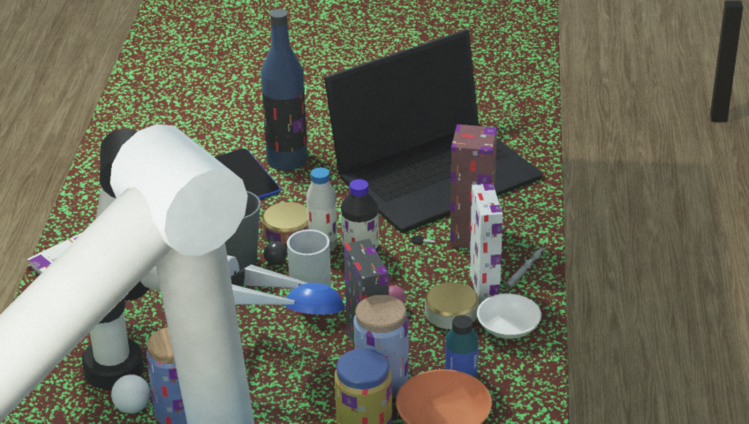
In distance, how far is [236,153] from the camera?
112.15 inches

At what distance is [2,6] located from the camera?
4.70 metres

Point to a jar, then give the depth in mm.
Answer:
(363, 388), 2185 mm

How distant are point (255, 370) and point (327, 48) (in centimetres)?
99.2

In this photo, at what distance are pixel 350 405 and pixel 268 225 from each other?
0.51 m

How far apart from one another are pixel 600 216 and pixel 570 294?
1.038ft

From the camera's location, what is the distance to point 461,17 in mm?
3272

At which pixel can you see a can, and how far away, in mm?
(283, 221), 2628 mm

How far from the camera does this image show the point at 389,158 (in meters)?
2.82

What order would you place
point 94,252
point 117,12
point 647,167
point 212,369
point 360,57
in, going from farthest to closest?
point 117,12
point 647,167
point 360,57
point 212,369
point 94,252

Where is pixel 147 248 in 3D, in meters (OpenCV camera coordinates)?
(-0.249, 0.040, 1.709)

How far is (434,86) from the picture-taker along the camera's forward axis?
9.281 feet

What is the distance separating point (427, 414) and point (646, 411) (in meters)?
1.05

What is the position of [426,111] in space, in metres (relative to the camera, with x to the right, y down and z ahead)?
(0.094, -0.183, 2.838)

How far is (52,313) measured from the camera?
1.68 m

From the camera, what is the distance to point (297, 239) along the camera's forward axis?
8.173 ft

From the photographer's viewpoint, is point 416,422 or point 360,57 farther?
point 360,57

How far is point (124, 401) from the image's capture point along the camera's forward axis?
2.27m

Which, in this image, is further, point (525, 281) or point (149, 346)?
point (525, 281)
